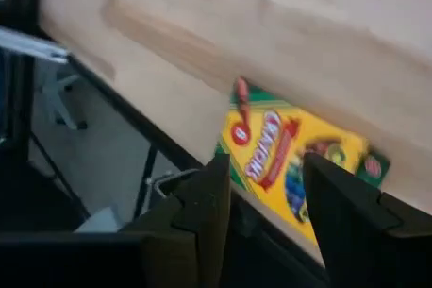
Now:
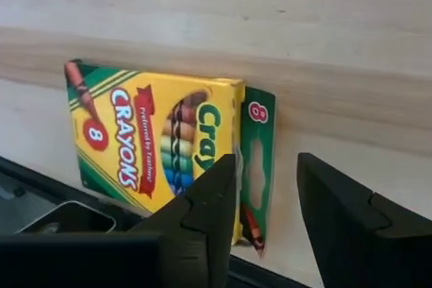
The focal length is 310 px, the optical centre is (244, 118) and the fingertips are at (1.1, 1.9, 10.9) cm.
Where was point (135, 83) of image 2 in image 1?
[288, 112]
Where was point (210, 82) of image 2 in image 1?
[346, 133]
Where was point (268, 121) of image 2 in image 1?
[379, 177]
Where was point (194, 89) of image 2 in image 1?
[333, 133]
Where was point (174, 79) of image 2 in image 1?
[319, 121]
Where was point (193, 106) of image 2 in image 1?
[327, 144]
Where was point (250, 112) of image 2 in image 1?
[367, 164]
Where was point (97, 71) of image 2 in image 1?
[262, 94]
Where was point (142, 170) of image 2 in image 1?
[268, 171]
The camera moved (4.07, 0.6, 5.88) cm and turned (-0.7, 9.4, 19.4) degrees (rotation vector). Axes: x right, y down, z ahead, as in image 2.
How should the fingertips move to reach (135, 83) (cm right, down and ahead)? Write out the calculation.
In image 1: (288, 112)
Lens distortion: small
Without the rotation = (288, 112) rotated by (0.7, -9.4, -19.4) degrees = (233, 103)
Disparity in x = 233 - 135 = 98 px
Pixels from centre = 233 - 244 = -11 px
Depth = (focal length * move right - pixels from centre * move ahead) / disparity = (310 * 4.07 - (-11) * 5.88) / 98 = (1261.7 - (-64.68)) / 98 = 1326.38 / 98 = 13.5 cm
Right of the camera = (x - centre x) * depth / focal length = (135 - 244) * 13.5 / 310 = -4.7 cm
Down from the camera = (y - centre y) * depth / focal length = (83 - 118) * 13.5 / 310 = -1.5 cm
Offset = (right, down, depth) - fingertips = (-4.7, -1.5, 13.5) - (1.1, 1.9, 10.9) = (-5.8, -3.4, 2.6) cm
Between the fingers? no
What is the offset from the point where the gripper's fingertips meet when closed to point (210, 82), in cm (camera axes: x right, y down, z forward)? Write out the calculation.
In image 1: (346, 133)
Lens distortion: small
Without the rotation = (346, 133) rotated by (0.7, -9.4, -19.4) degrees = (292, 104)
Disparity in x = 292 - 210 = 82 px
Pixels from centre = 292 - 244 = 48 px
Depth = (focal length * move right - pixels from centre * move ahead) / disparity = (310 * 4.07 - 48 * 5.88) / 82 = (1261.7 - 282.24) / 82 = 979.46 / 82 = 11.9 cm
Right of the camera = (x - centre x) * depth / focal length = (210 - 244) * 11.9 / 310 = -1.3 cm
Down from the camera = (y - centre y) * depth / focal length = (82 - 118) * 11.9 / 310 = -1.4 cm
Offset = (right, down, depth) - fingertips = (-1.3, -1.4, 11.9) - (1.1, 1.9, 10.9) = (-2.4, -3.3, 1.0) cm
Between the fingers? no
